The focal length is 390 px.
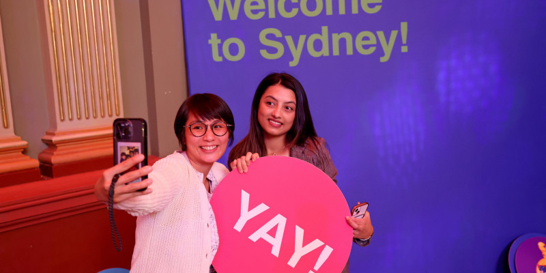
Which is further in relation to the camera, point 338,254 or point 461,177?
point 461,177

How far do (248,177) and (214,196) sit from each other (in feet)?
0.43

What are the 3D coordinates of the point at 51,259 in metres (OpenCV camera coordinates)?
(-0.98, 0.55, 1.71)

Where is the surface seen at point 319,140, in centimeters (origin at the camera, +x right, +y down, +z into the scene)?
(20, 2, 168)

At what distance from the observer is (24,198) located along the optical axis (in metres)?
1.58

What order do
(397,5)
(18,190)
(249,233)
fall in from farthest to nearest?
(397,5) → (18,190) → (249,233)

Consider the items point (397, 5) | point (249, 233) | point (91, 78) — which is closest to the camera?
point (249, 233)

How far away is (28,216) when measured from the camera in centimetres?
161

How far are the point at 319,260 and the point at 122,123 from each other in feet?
2.69

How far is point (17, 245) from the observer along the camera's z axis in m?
1.61

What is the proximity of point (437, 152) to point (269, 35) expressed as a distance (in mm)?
1352

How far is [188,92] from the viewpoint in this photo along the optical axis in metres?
2.36

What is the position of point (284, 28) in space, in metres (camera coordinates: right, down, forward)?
(0.07, -0.66, 2.36)

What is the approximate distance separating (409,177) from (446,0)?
3.82ft

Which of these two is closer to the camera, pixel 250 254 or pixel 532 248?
pixel 250 254

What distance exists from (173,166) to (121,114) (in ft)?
3.95

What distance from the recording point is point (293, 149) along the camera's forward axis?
1604 millimetres

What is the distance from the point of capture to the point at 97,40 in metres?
2.04

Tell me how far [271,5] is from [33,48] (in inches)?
51.1

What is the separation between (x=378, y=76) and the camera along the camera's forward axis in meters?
2.48

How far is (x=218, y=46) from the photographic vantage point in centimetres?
228

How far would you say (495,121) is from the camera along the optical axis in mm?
2607
